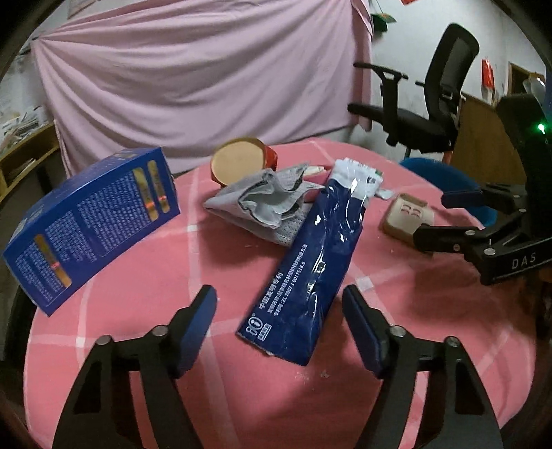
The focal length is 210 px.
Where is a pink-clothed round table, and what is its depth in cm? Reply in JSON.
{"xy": [135, 311], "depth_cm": 11.4}
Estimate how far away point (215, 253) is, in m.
0.156
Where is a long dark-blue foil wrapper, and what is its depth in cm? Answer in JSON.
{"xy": [310, 262], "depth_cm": 11.7}
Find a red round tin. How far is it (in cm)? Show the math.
Location: (241, 162)
Opposite edges: (210, 170), (271, 148)
Size in pixels = sqrt((271 - 210)**2 + (170 - 148)**2) = 65 px
Physical size ~ 5.3 cm
Distance = focal length * physical size / size in pixels = 210 * 5.3 / 65 = 17.1 cm
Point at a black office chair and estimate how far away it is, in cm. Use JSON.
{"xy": [431, 103], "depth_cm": 47.4}
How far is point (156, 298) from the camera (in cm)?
12.4
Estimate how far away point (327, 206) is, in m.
0.134
